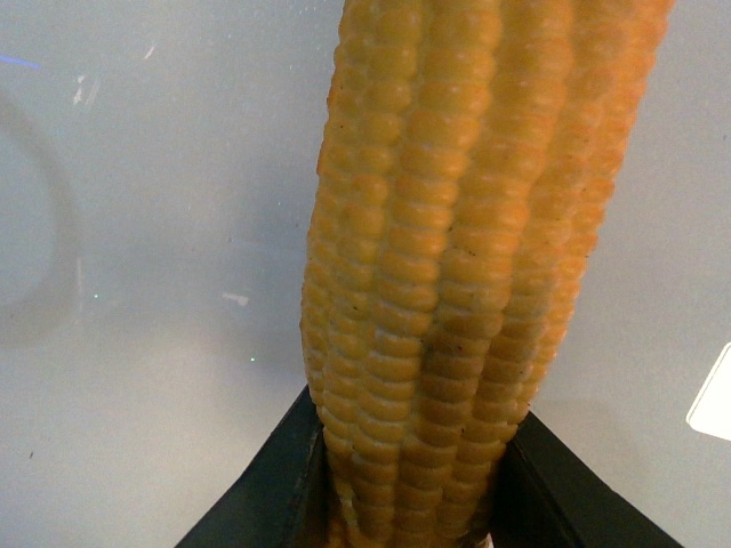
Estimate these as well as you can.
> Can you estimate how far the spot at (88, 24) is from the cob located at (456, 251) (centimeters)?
11.4
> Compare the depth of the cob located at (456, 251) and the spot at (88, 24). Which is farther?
spot at (88, 24)
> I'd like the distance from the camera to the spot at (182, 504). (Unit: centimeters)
14.6
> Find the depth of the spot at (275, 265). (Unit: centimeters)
12.5
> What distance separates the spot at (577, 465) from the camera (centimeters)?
6.7
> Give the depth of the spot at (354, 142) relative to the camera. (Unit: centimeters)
6.2
